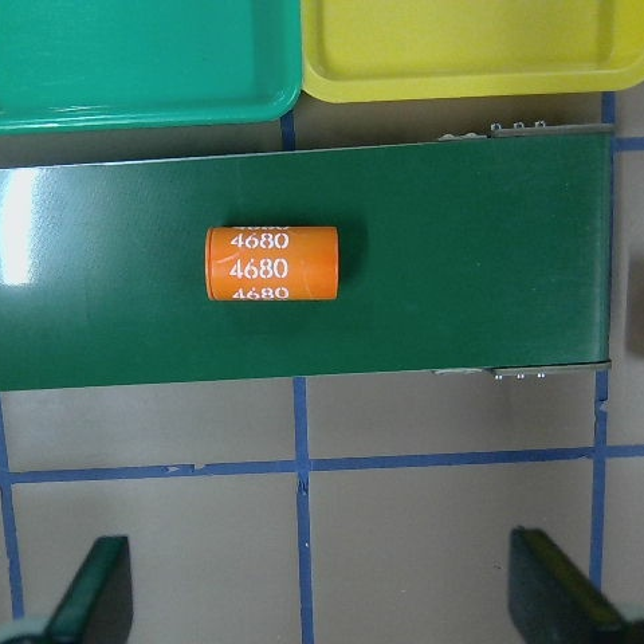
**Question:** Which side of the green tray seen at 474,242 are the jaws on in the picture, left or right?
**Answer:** Left

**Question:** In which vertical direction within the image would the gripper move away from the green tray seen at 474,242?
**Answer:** Down

